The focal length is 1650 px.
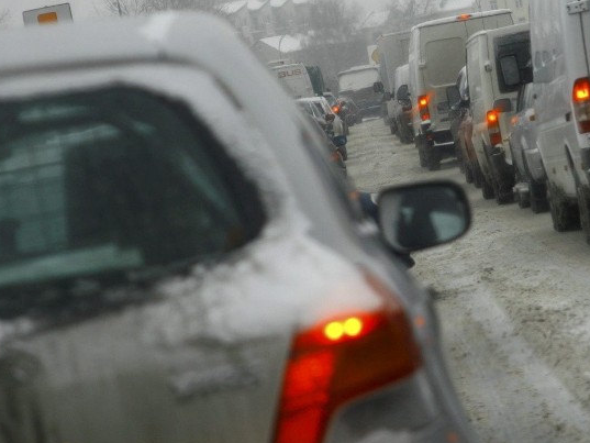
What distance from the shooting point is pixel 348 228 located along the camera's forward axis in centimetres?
280

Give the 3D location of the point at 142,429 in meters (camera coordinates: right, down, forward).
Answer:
(-0.23, 0.32, 2.53)

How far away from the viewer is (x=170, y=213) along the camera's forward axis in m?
2.75

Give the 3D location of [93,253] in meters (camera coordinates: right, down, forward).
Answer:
(-0.33, 0.05, 2.74)

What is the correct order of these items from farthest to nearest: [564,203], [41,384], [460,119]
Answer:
1. [460,119]
2. [564,203]
3. [41,384]

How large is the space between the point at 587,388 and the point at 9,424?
4.70m

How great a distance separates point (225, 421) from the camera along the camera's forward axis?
2538 millimetres

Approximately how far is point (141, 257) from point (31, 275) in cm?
18

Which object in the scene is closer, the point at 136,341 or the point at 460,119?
the point at 136,341

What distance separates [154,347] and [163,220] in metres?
0.30

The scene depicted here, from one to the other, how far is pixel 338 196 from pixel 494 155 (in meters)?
16.5

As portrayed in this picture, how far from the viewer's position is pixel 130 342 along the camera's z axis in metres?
2.53

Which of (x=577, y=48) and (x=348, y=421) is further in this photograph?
(x=577, y=48)

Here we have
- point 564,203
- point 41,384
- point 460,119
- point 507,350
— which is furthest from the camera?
point 460,119

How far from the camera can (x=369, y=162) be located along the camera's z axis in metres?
38.0

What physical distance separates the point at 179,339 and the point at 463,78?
20.9 metres

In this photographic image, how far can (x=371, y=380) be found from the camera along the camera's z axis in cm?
256

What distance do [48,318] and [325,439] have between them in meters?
0.47

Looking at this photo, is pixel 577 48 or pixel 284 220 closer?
pixel 284 220

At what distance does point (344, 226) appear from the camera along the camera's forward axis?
2.77m

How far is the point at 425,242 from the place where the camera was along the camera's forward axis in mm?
3713

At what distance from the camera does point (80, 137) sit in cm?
287

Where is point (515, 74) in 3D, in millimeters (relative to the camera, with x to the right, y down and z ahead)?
(2137, -1425, 15907)
